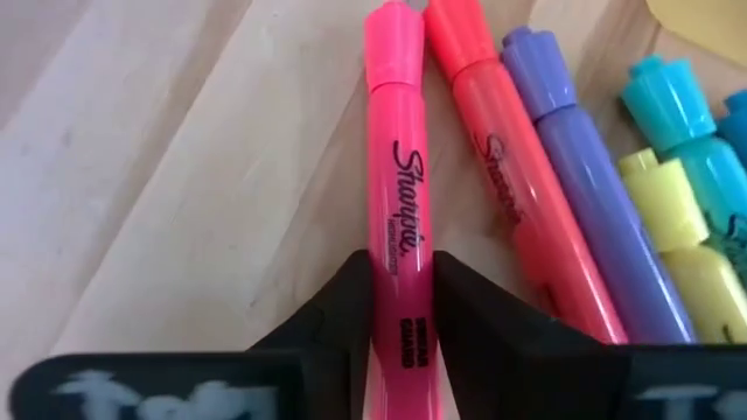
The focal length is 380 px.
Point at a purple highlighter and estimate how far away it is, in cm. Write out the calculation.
Position in the image: (642, 289)
Endpoints: (568, 201), (619, 178)
Size in the image = √((619 − 568)² + (201 − 178)²) = 56 px
Actual size ≈ 1.5 cm
Depth = focal length × actual size ÷ size in the image = 380 × 1.5 ÷ 56 = 10.2 cm
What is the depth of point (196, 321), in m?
0.10
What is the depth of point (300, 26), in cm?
11.8
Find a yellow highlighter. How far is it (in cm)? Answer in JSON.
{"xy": [702, 272], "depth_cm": 10.4}
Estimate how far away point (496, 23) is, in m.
0.12
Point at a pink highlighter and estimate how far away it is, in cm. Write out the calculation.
Position in the image: (400, 240)
Endpoints: (369, 210), (428, 209)
Size in the image = √((428 − 369)² + (210 − 209)²) = 59 px
Actual size ≈ 1.5 cm
Depth = focal length × actual size ÷ size in the image = 380 × 1.5 ÷ 59 = 9.7 cm
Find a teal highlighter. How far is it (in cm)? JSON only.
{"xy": [665, 100], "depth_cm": 11.0}
